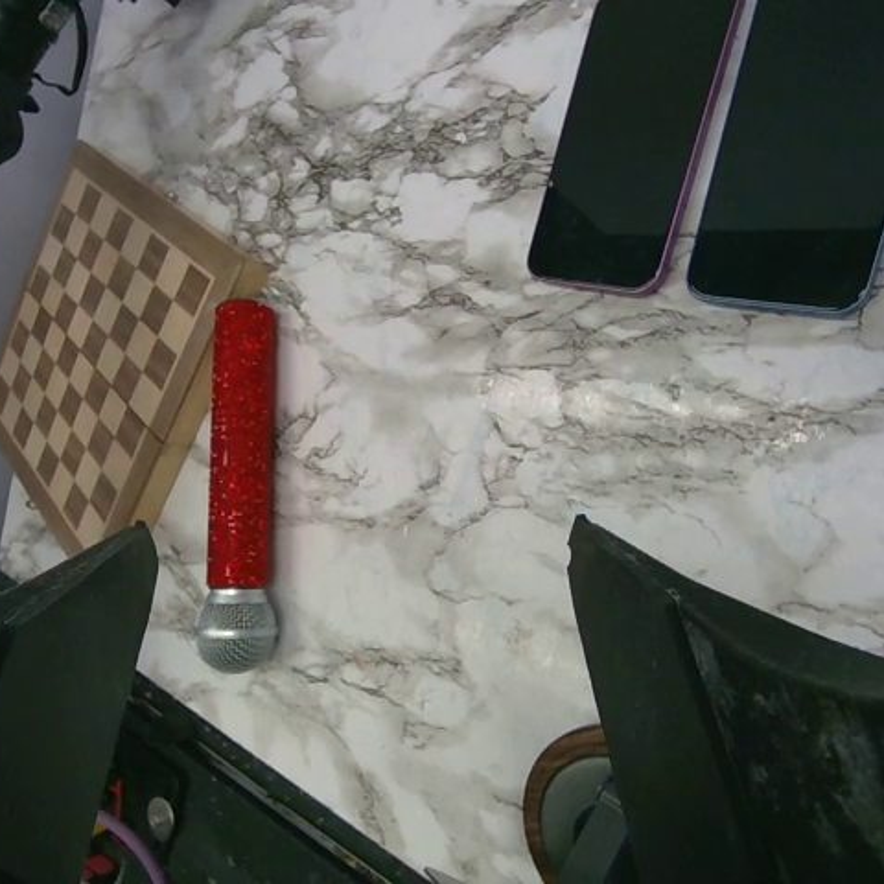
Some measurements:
- Could you tell me how far to the left or right the phone at (652,59) is from the fingers in mm?
= right 131
- How far ahead of your fingertips is the phone at (652,59), counting only the way the gripper faces in mm? Digits only.
= 271
